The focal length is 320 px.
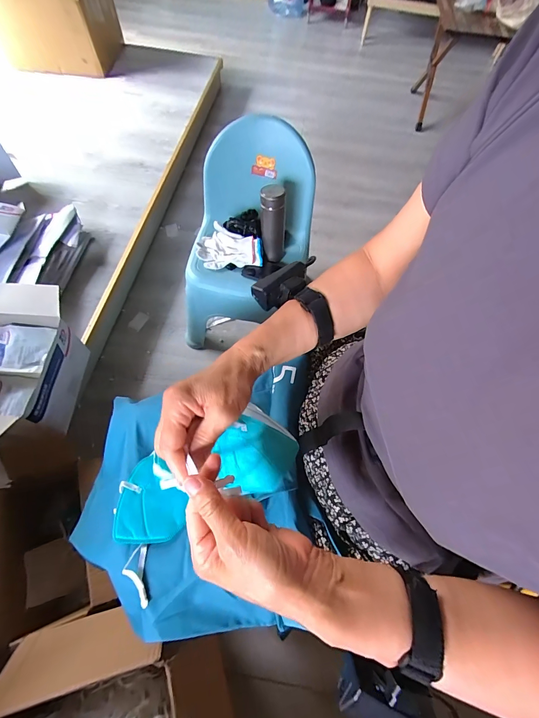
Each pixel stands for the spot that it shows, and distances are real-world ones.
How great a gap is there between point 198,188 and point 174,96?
0.406 metres

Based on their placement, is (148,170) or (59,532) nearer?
(59,532)

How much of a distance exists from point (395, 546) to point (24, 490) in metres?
0.777

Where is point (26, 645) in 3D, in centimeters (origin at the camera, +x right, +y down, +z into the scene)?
(-40.4, 47.5, 50.9)

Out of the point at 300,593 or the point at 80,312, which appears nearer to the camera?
the point at 300,593

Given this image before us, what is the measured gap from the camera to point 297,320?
0.344m

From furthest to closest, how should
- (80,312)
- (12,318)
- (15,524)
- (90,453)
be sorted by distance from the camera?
(80,312) > (90,453) > (12,318) > (15,524)

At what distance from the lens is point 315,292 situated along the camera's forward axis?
35.8 cm

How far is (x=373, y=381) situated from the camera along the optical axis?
0.276 metres

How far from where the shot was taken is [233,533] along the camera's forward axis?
22.7cm

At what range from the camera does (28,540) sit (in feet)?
2.214

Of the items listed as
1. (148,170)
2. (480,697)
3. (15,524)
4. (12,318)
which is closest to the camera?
(480,697)

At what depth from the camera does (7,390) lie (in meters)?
0.769

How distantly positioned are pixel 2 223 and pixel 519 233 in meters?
1.206

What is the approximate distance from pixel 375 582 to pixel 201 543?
0.139 metres

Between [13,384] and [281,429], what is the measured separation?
2.564 ft

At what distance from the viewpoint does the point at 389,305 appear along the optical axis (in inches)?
10.51

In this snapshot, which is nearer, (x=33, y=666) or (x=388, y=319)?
(x=388, y=319)

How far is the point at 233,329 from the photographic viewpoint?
1.127 metres

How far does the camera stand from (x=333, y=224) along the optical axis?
4.444 feet

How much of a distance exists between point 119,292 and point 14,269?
0.279 metres

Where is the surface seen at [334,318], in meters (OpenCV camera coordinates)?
(0.074, -0.047, 0.362)

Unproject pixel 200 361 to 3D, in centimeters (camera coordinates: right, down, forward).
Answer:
(-23.2, 1.0, 106.4)
